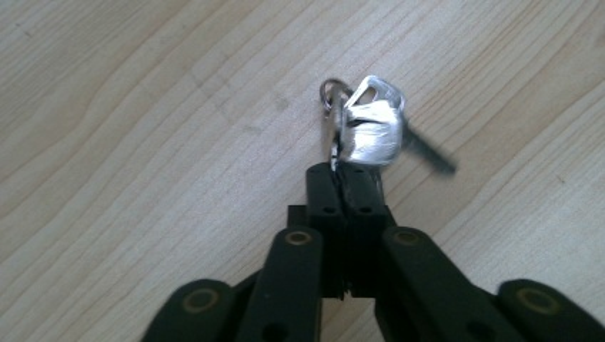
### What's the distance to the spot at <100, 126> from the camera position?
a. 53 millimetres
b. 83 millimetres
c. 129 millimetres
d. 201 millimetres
c

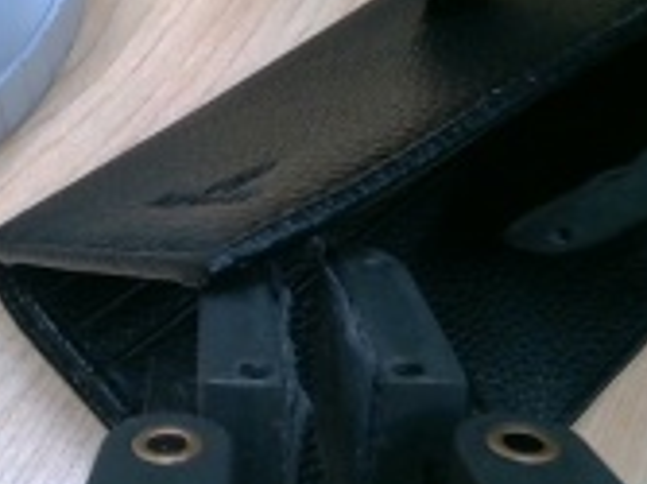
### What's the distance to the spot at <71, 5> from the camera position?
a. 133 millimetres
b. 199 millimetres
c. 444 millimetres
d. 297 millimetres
b

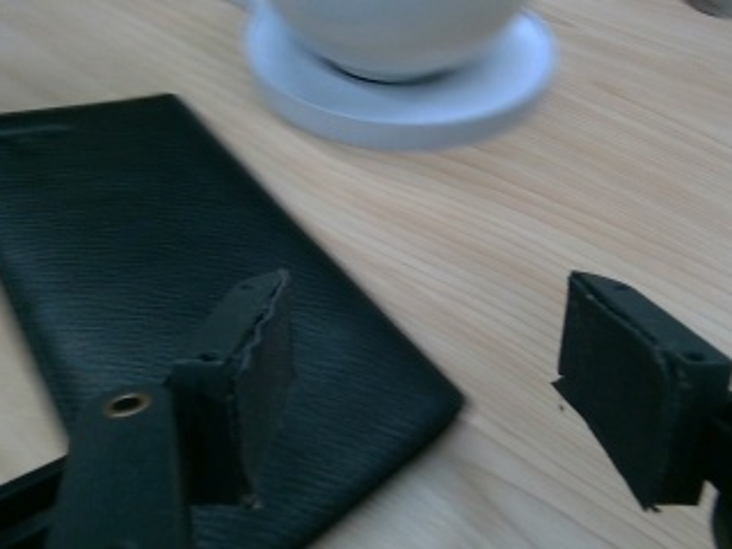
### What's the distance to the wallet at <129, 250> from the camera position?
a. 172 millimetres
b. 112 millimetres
a

